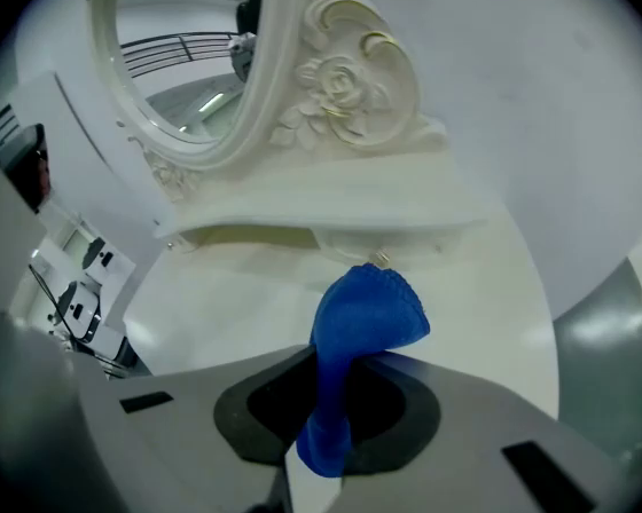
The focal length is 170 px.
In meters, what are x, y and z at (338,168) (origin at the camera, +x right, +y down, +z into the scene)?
(0.025, -0.125, 0.232)

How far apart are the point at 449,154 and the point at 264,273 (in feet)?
1.062

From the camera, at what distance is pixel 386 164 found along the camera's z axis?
0.201 metres

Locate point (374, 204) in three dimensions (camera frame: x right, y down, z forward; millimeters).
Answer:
(49, -48, 152)

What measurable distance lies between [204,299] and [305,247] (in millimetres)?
224

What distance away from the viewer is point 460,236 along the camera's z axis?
147 millimetres

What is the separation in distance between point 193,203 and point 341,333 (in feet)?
1.717

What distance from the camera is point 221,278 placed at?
0.315 meters

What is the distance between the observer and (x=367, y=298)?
0.100 m

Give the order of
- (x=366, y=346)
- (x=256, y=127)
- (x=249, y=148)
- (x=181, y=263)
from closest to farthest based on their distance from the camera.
(x=366, y=346), (x=256, y=127), (x=249, y=148), (x=181, y=263)

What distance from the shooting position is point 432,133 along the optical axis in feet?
0.531

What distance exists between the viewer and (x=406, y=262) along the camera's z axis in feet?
0.625

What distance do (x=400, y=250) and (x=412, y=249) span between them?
0.040ft

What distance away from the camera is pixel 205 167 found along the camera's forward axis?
30.9 cm

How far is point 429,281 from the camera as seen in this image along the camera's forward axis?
183mm

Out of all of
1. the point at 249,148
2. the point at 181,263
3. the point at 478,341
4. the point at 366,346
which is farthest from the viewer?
the point at 181,263

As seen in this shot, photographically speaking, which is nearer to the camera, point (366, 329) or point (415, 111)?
point (366, 329)

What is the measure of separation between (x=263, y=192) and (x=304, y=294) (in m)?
0.168

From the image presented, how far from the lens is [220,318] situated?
0.256 meters

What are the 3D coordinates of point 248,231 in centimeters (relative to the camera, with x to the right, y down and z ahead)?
(-16.4, -5.6, 37.5)

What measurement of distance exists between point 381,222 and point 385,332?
8.9 centimetres
